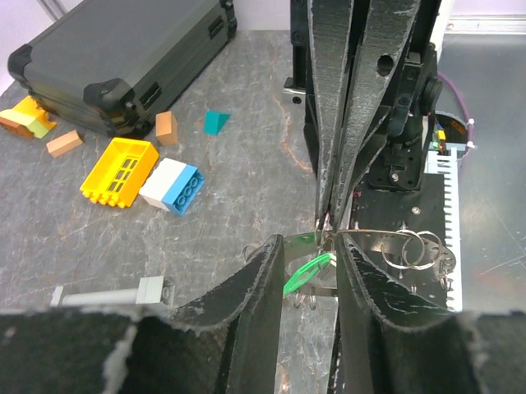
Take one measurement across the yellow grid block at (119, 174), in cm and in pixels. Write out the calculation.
Actual size ≈ 10.7 cm
Endpoints: (100, 203), (142, 141)
Apparent size = √((142 − 100)² + (203 − 141)²) = 75 px
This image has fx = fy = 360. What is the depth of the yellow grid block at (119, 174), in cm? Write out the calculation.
Distance from the camera = focal length × actual size ÷ apparent size = 360 × 10.7 ÷ 75 = 51.4 cm
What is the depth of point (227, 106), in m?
0.600
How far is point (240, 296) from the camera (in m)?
0.085
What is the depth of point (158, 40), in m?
0.556
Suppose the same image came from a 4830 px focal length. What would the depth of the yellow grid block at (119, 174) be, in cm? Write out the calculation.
Distance from the camera = focal length × actual size ÷ apparent size = 4830 × 10.7 ÷ 75 = 689.1 cm
